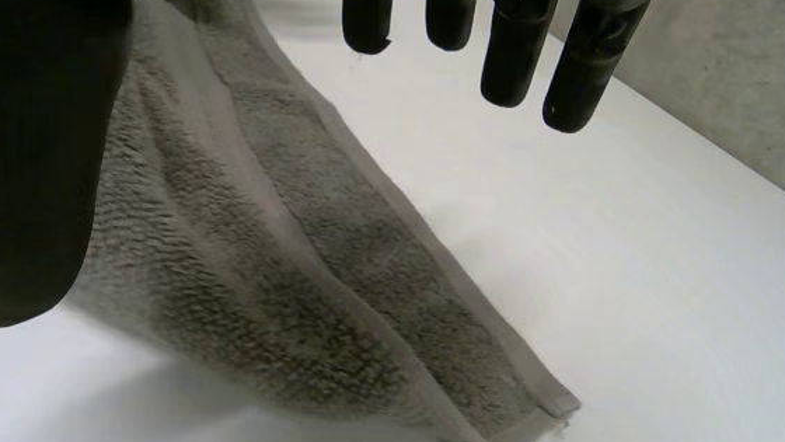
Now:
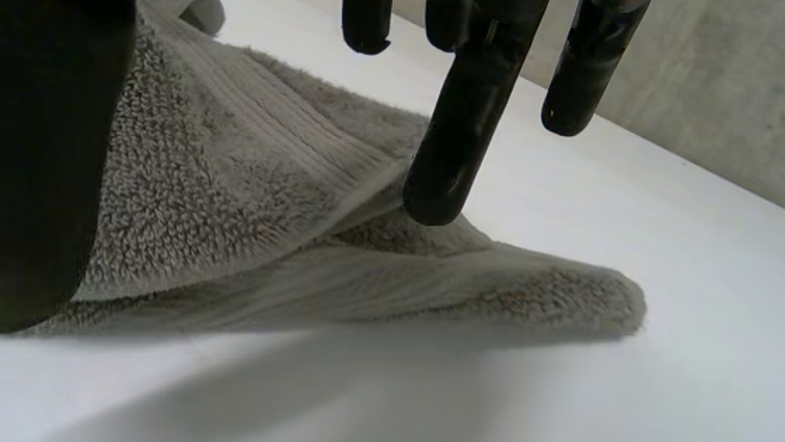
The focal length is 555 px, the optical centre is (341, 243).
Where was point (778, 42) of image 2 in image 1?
out of view
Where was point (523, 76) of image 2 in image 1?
hidden
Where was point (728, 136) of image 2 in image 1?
[673, 74]
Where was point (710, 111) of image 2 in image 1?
[661, 50]
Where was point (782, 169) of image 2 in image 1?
[711, 105]
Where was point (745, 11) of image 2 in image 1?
out of view
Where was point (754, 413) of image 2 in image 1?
[621, 252]
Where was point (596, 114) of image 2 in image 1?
hidden
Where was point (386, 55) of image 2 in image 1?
out of view
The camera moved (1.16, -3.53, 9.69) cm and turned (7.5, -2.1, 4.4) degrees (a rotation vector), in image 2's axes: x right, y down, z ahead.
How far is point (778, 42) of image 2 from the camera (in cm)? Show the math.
In image 1: out of view, so can't triangulate
Depth ~ 47.6 cm
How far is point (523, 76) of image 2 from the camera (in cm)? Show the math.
In image 1: hidden, so can't triangulate
Depth ~ 64.2 cm
